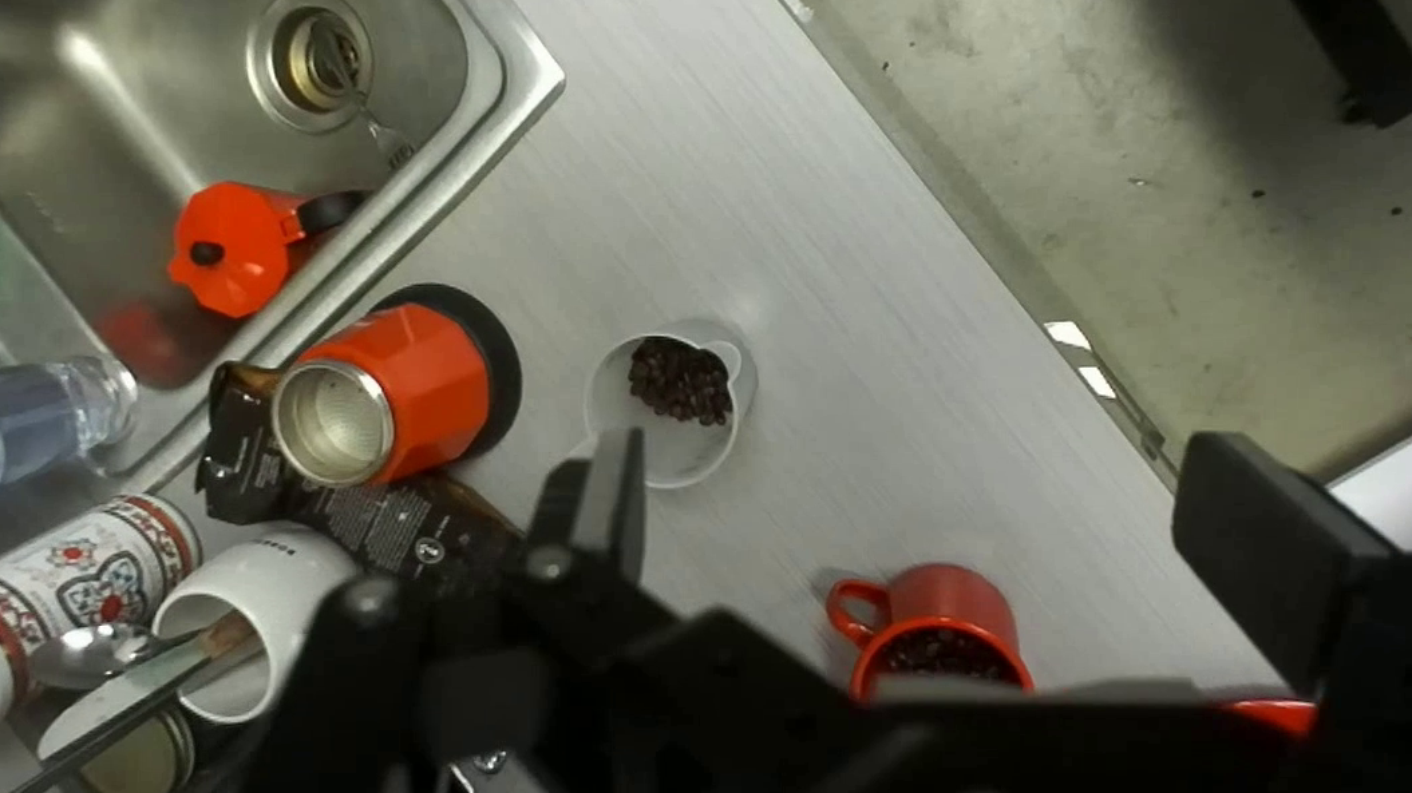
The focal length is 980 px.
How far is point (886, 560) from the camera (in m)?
0.60
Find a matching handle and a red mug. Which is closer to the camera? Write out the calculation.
Matching handle: at (865, 591), depth ≈ 59.3 cm
Red mug: at (937, 598), depth ≈ 53.8 cm
Compare the depths: 53.8 < 59.3
Answer: red mug
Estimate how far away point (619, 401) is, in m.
0.58
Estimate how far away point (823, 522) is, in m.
0.60
